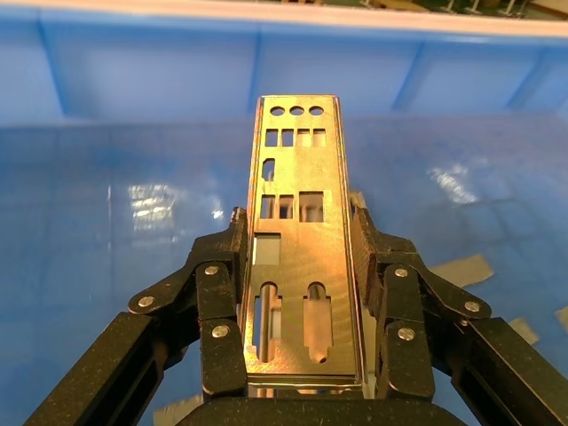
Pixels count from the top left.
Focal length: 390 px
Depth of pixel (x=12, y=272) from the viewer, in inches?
about 9.1 in
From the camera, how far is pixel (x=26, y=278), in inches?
about 9.1 in
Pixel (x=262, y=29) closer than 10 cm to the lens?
no
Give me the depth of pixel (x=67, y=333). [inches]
about 8.3 in
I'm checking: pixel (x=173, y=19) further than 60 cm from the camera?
no
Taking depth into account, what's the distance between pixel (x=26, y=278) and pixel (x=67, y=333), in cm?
about 4.9 cm
